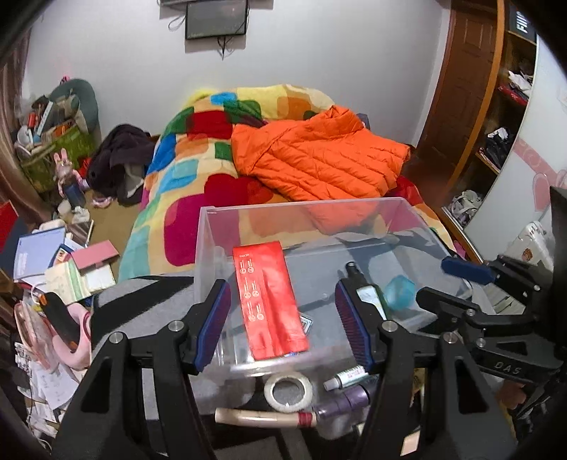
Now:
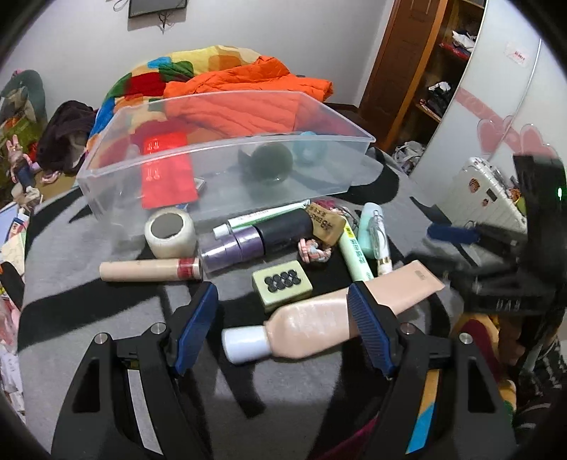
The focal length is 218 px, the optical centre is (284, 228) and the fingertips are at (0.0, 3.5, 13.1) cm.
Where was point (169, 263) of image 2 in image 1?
[289, 417]
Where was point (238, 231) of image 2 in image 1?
[348, 388]
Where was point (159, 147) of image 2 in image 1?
[254, 269]
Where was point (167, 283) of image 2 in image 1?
[283, 428]
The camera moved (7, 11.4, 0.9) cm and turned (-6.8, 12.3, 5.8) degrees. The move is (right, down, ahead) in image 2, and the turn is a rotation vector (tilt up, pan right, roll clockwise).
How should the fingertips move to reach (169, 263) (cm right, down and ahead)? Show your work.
In image 1: (289, 417)
Lens distortion: too large to triangulate
Depth ≈ 13.3 cm
Right of the camera ≈ -7.8 cm
Down from the camera ≈ 2.4 cm
Offset = (right, down, depth) − fingertips = (-7.8, 2.4, 13.3) − (0.0, 3.5, 13.1) = (-7.8, -1.1, 0.2) cm
Is that point where the fingertips would close? no
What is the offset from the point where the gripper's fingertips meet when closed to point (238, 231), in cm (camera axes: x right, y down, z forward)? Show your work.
In image 1: (348, 388)
Lens distortion: too large to triangulate
Depth ≈ 15.5 cm
Right of the camera = (x − centre x) × depth ÷ focal length = (238 − 284) × 15.5 ÷ 218 = -3.3 cm
Down from the camera = (y − centre y) × depth ÷ focal length = (231 − 228) × 15.5 ÷ 218 = 0.2 cm
Offset = (right, down, depth) − fingertips = (-3.3, 0.2, 15.5) − (0.0, 3.5, 13.1) = (-3.3, -3.3, 2.4) cm
Is that point where the fingertips would close? no
